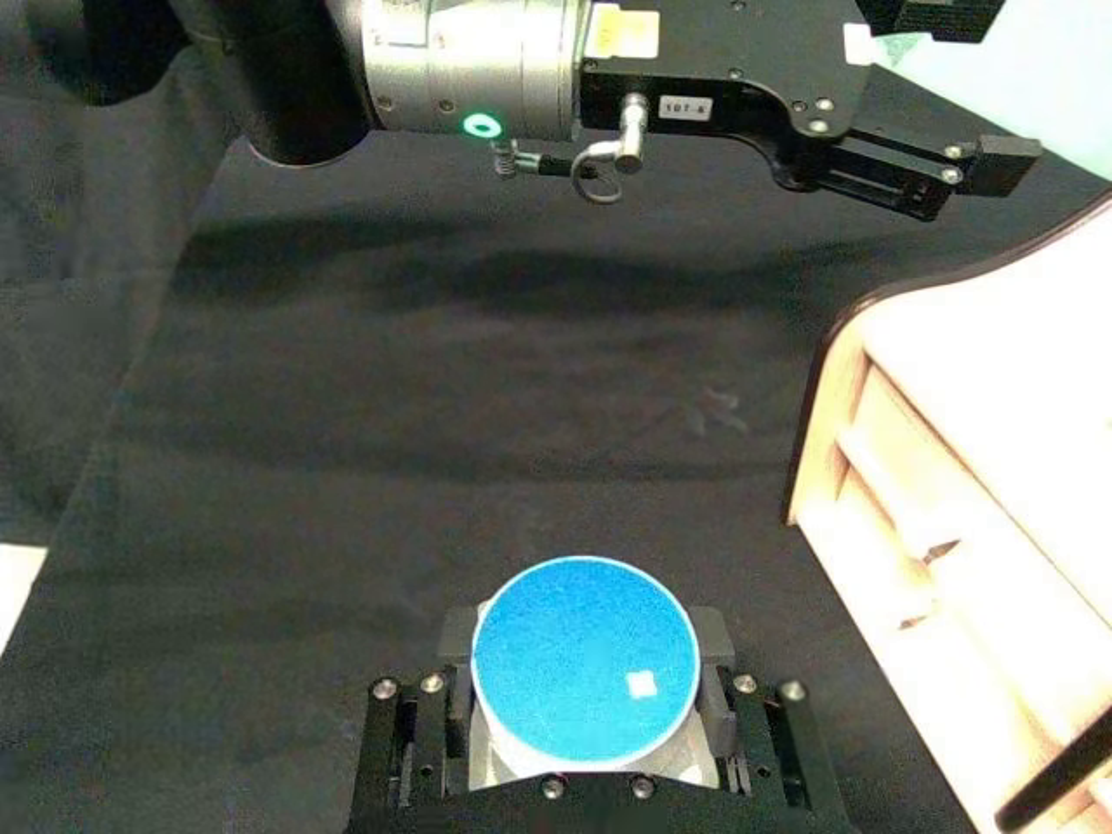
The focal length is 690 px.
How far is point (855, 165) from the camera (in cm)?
21.8
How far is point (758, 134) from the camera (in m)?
0.24
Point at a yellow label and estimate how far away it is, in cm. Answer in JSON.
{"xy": [619, 33], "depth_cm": 23.6}
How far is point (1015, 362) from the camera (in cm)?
18.1
